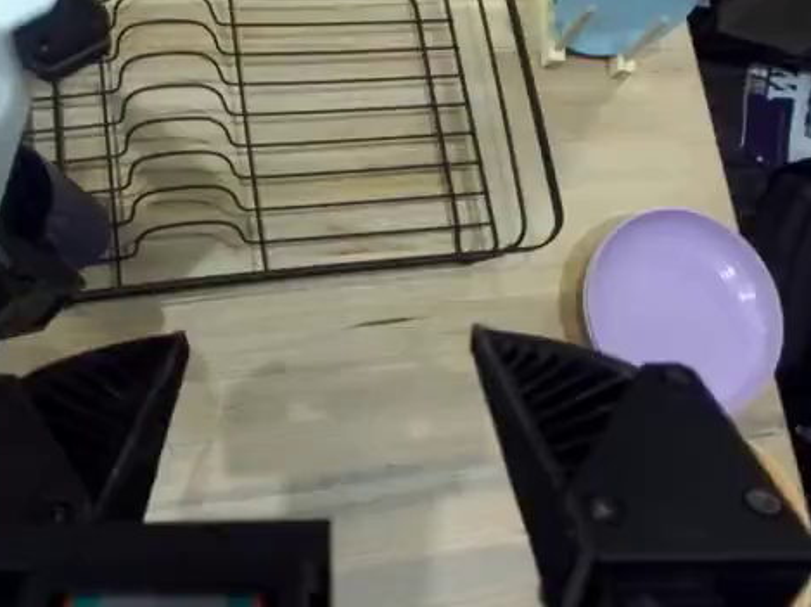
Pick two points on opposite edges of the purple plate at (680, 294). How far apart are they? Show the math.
Actual span ≈ 17.3 cm
Edges: (596, 256), (780, 344)
Span in the image = √((780 - 596)² + (344 - 256)²) = 204 px
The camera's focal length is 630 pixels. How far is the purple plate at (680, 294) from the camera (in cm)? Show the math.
Distance = focal length × actual span / span in the image = 630 × 17.3 / 204 = 53.4 cm
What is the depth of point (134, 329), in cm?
47.9
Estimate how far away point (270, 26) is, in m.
0.552
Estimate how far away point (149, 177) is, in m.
0.506
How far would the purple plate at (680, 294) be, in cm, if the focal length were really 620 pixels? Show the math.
Distance = focal length × actual span / span in the image = 620 × 17.3 / 204 = 52.6 cm
